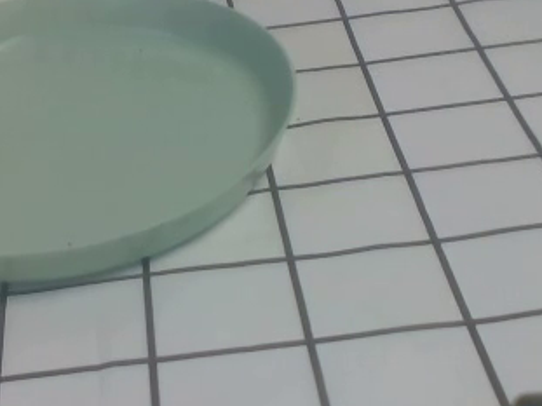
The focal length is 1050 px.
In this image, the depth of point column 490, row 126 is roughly 0.42 meters.
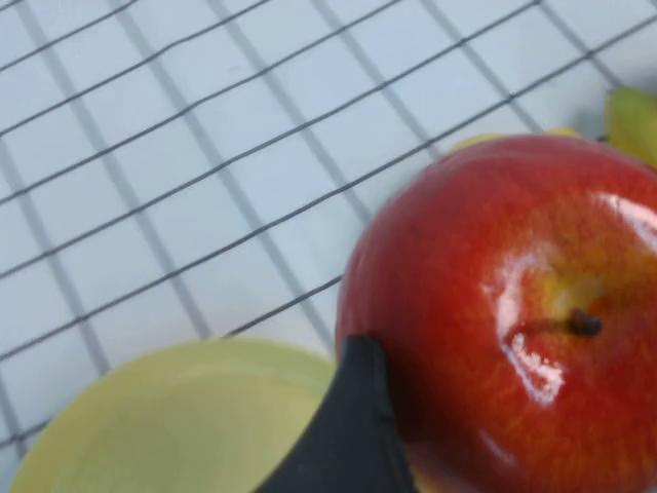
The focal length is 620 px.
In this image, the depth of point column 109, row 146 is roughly 0.32 meters.
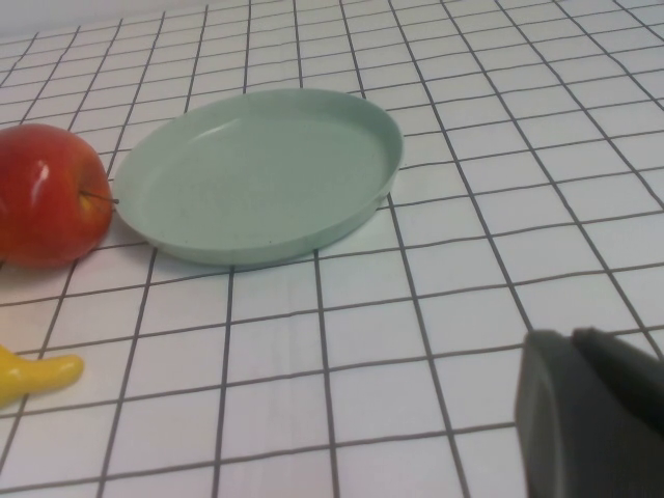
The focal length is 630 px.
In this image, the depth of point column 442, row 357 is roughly 0.30 meters.
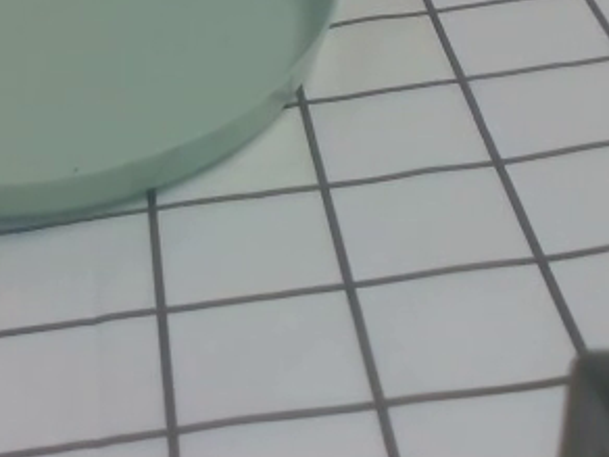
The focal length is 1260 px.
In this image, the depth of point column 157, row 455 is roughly 0.30 meters.
